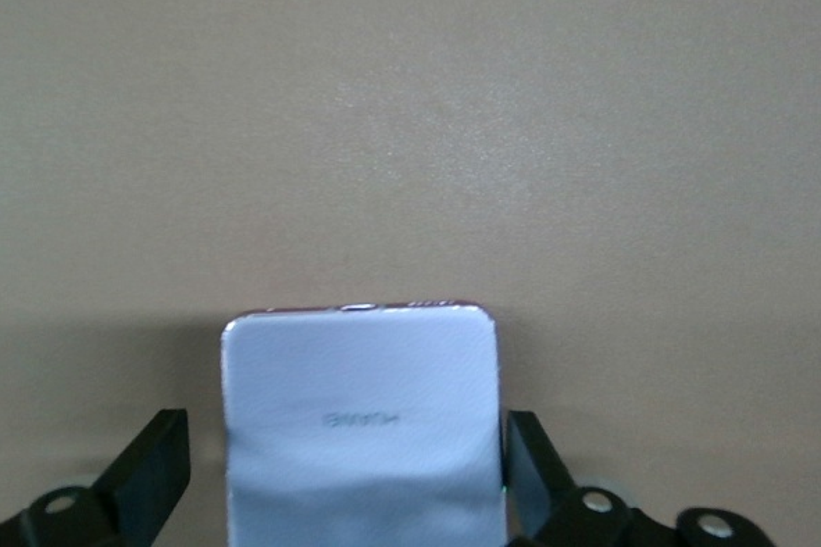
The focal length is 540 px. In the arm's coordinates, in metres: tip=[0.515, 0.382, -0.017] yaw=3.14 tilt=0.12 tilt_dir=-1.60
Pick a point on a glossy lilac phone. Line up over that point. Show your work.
Glossy lilac phone: pixel (364, 424)
Where the gripper would land: (347, 423)
Gap right in the picture ≈ 0.006 m
Gap up in the picture ≈ 0.008 m
Picture right, in the arm's axes = (cos(yaw), sin(yaw)) = (cos(3.14), sin(3.14)) = (-1.000, 0.002)
Picture up, in the arm's axes = (-sin(yaw), cos(yaw)) = (-0.002, -1.000)
Move = gap right * picture right + gap up * picture up = 0.006 * (-1.000, 0.002) + 0.008 * (-0.002, -1.000) = (-0.006, -0.008) m
New position = tip + move = (0.515, 0.382) + (-0.006, -0.008) = (0.509, 0.374) m
Length of the move = sqrt((-0.006)^2 + (-0.008)^2) = 0.010 m
Lined up to begin with (within 0.02 m)? 0.010 < 0.02, so yes
